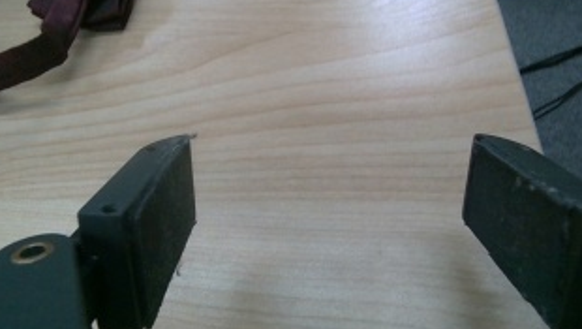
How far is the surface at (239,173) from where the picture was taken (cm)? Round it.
It's about 14 centimeters away.
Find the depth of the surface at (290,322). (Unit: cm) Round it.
It's 12 centimeters away.
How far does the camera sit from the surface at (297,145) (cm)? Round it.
About 15 centimeters from the camera.
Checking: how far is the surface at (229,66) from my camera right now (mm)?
It's roughly 175 millimeters from the lens.
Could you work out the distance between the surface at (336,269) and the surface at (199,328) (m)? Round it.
They're about 0.04 meters apart.
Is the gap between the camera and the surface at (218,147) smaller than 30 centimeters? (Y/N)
Y.
